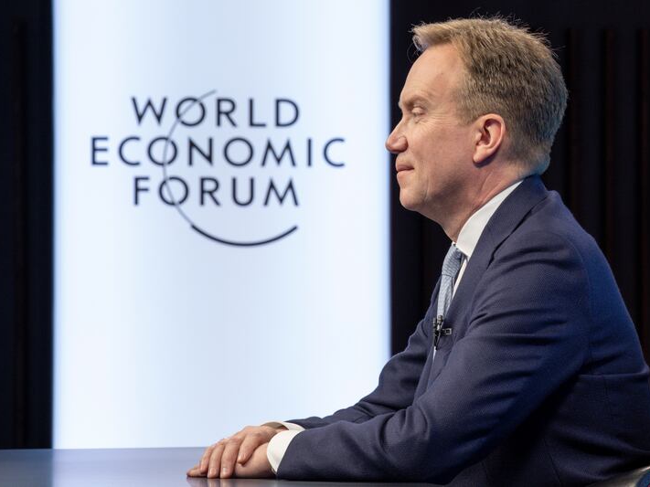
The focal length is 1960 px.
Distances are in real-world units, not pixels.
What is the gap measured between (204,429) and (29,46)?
6.31ft

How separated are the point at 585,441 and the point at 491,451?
146 mm

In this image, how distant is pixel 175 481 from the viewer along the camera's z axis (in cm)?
286

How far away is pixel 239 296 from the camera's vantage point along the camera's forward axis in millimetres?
9070

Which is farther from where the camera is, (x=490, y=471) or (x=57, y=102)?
(x=57, y=102)

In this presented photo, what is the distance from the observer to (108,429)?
348 inches

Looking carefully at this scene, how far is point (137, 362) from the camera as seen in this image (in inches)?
352

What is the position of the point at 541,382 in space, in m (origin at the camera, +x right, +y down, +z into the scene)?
(0.32, 0.21, 2.89)

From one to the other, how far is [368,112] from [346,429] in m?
6.39

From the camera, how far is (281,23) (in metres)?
9.17

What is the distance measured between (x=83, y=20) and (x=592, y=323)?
6.33 metres

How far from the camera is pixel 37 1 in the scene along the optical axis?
892cm

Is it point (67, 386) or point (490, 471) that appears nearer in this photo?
point (490, 471)

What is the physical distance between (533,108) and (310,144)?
5.66m

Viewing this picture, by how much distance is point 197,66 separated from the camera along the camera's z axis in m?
9.10

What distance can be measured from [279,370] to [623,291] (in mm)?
1740

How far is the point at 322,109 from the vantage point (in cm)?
921

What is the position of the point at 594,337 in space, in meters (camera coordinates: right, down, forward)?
(0.41, 0.14, 3.00)

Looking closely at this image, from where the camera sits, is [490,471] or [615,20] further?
[615,20]

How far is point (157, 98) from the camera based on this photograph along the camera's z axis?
9047mm

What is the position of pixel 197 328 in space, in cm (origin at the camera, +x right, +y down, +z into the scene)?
(-59, 39, 904)
